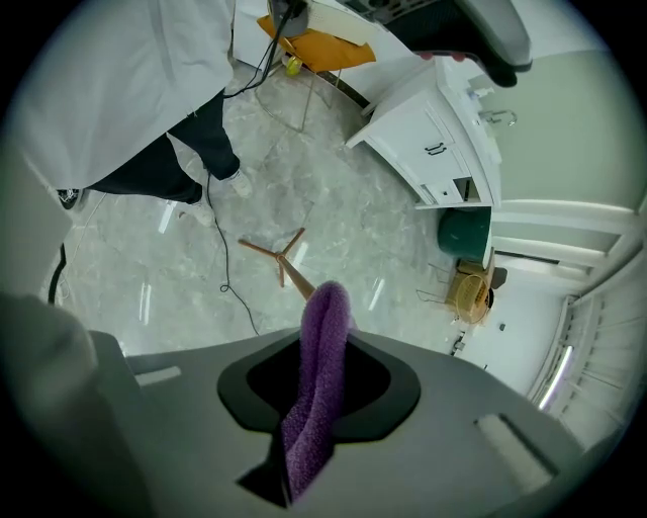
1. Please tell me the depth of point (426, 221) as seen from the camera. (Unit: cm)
Its depth is about 147.5 cm.
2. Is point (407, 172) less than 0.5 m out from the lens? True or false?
false
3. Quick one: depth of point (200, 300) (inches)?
That's 29.2 in.
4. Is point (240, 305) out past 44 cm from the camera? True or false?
true
